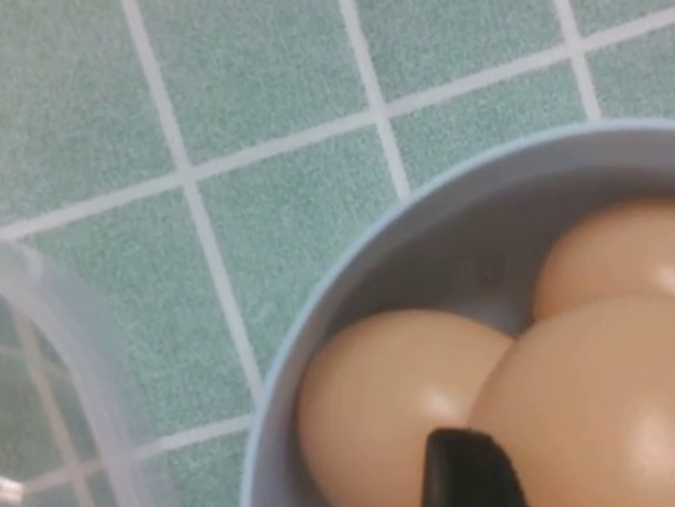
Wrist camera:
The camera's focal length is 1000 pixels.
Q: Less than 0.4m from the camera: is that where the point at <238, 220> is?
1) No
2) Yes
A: 2) Yes
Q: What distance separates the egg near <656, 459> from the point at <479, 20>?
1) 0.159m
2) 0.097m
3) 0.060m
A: 2) 0.097m
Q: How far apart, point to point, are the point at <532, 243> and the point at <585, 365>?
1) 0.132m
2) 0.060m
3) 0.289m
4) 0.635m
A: 2) 0.060m
